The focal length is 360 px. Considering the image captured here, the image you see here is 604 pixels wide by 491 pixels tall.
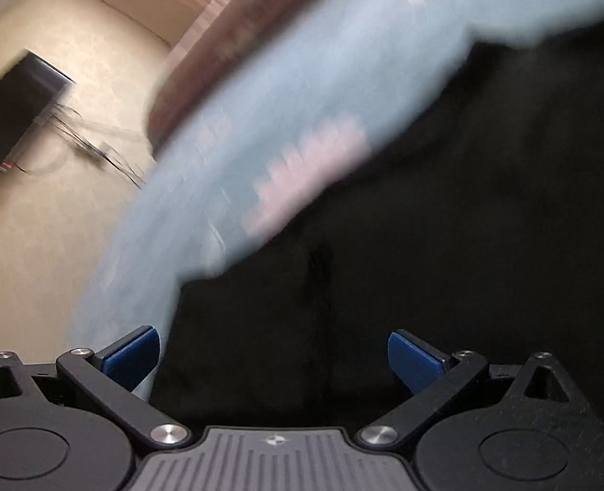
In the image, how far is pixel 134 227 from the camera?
2.884 feet

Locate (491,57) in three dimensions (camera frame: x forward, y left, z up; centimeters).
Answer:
(18.0, -12.3, 11.8)

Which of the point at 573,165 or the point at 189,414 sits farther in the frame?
the point at 189,414

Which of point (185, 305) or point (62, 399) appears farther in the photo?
point (185, 305)

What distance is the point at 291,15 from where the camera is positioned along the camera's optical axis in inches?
33.42

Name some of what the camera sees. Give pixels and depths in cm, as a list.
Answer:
- dark screen [11, 111]: 131.4 cm

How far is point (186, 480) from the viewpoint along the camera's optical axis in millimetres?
44

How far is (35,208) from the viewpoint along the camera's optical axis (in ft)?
4.75

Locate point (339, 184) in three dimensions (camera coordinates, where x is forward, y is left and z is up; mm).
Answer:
(240, -26, 42)

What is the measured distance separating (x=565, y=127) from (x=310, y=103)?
1.027 ft

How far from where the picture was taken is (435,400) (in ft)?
0.23

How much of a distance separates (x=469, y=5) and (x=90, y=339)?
0.89m

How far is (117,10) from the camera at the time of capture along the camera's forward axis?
2.03 metres

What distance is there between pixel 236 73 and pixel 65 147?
132.2cm

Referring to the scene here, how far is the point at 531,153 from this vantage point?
13.9cm

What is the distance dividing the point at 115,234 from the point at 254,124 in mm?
904

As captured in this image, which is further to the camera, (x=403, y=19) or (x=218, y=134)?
(x=218, y=134)

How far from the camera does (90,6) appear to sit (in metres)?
1.86
